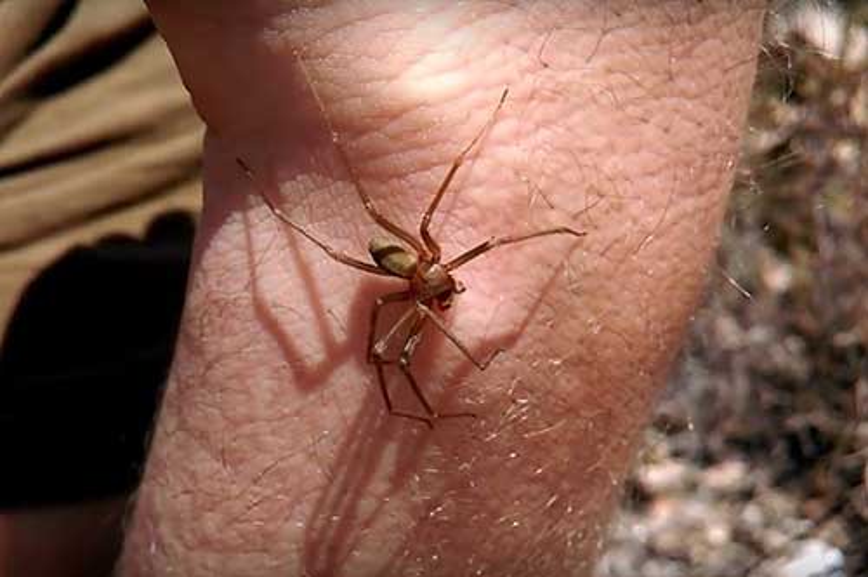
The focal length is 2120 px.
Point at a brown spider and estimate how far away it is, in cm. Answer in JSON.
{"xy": [407, 266], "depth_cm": 25.1}
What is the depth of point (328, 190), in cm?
26.0
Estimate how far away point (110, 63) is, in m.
0.342
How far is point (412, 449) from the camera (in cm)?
26.5
